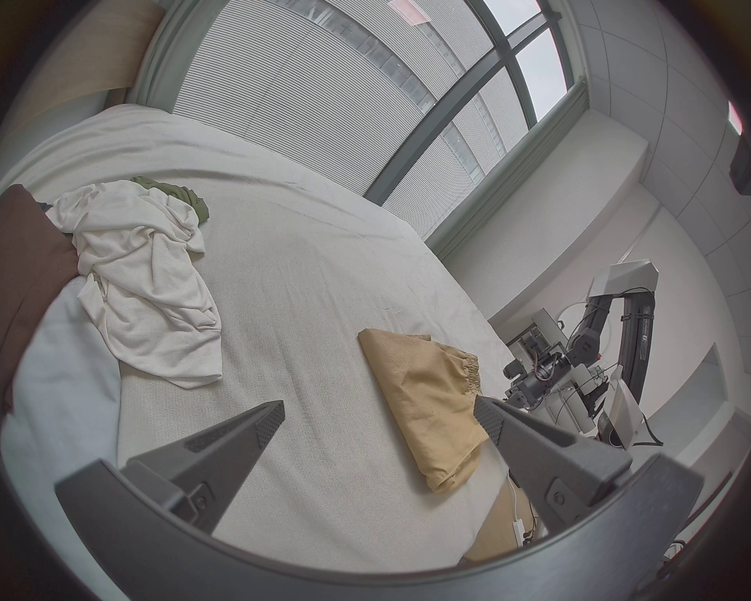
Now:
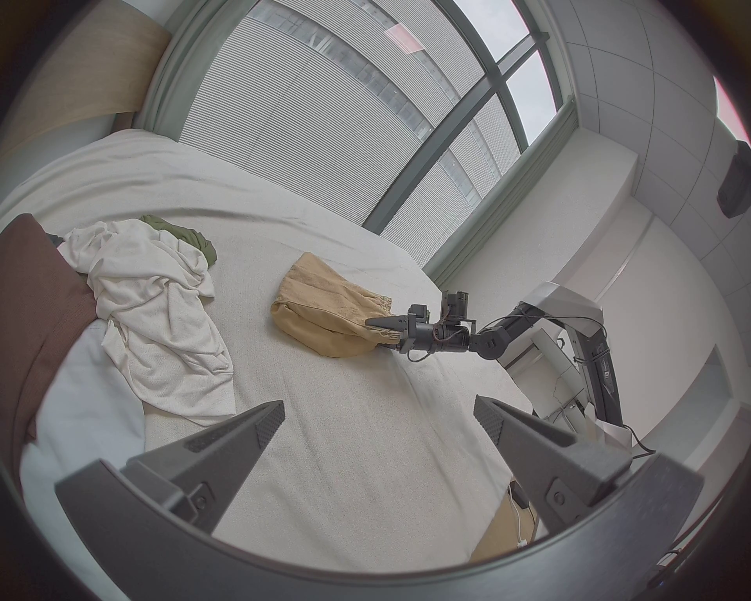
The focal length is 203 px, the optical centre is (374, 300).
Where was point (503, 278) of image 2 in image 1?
[505, 257]
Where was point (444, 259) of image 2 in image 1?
[447, 234]
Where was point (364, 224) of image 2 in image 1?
[365, 195]
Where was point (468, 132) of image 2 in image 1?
[473, 107]
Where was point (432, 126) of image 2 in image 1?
[436, 99]
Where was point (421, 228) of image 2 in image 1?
[423, 202]
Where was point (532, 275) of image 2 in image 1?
[535, 255]
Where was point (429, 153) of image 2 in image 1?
[433, 124]
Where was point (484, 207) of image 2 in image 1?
[488, 183]
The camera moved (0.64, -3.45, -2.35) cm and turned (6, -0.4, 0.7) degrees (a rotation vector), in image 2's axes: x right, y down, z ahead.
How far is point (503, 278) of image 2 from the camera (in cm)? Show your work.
Same point in image 1: (505, 257)
Lens distortion: too large to triangulate
Estimated depth ≈ 175.8 cm
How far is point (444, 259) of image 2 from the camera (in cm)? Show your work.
Same point in image 1: (447, 234)
Lens distortion: small
With the camera's turn undone = (447, 234) rotated by (-6, 0.4, -0.7) degrees = (446, 256)
Disparity in y = 256 - 259 = -3 px, too small to triangulate
Estimated depth ≈ 184.3 cm
